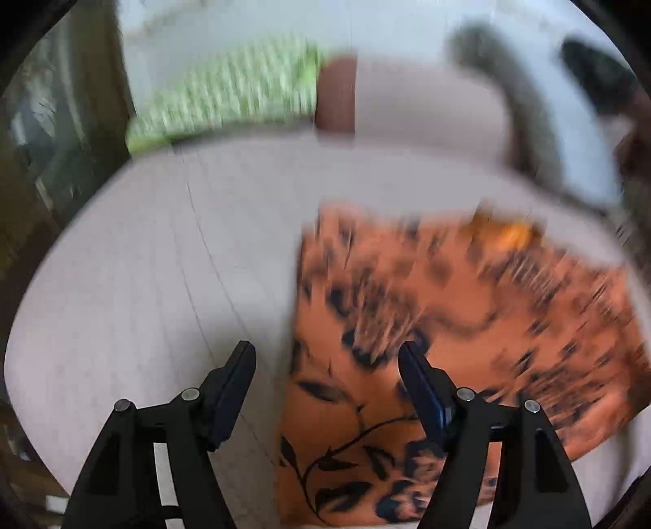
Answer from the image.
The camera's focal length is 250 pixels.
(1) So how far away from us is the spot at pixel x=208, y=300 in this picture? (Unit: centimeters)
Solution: 21 centimeters
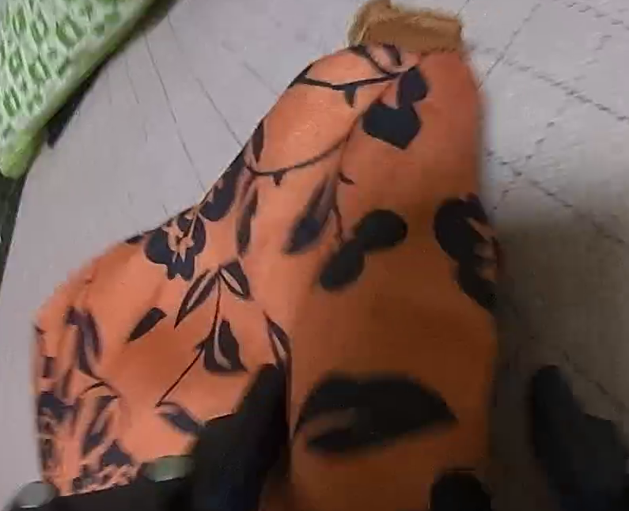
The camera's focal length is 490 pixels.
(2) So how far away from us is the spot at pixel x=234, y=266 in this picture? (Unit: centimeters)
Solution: 17 centimeters
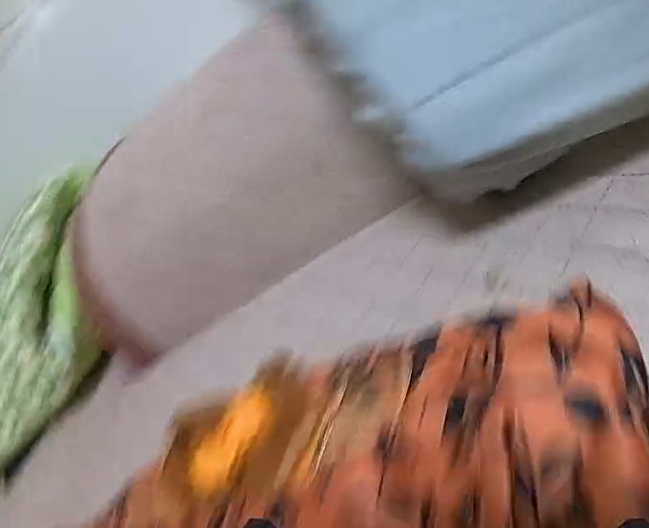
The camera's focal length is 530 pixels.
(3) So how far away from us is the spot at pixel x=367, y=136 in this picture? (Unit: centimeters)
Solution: 45 centimeters
